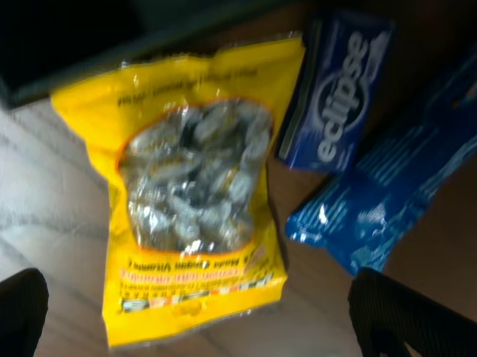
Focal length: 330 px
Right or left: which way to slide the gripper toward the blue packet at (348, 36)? right
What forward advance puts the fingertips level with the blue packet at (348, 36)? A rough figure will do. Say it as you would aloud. nine centimetres
